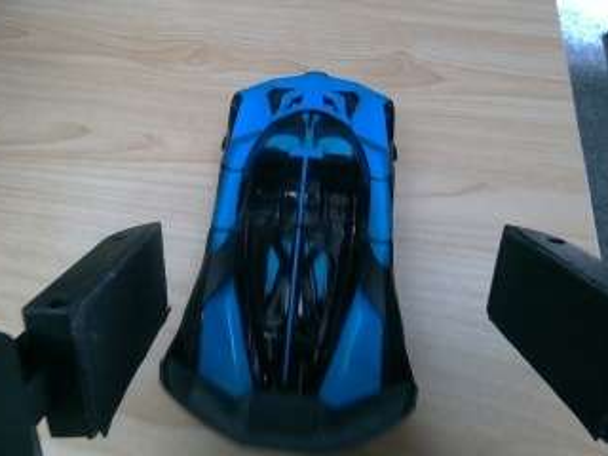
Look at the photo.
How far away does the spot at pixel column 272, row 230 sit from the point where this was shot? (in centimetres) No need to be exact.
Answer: About 13 cm from the camera.
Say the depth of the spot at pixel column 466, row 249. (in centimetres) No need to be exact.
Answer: The depth is 16 cm.
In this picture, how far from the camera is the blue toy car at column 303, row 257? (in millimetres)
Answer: About 127 mm.
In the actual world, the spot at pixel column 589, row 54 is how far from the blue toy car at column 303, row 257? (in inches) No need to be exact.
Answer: The distance is about 53 in.
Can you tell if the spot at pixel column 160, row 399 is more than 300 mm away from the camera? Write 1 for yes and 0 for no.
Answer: 0
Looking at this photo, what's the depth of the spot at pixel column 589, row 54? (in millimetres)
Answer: 1131 mm or so.
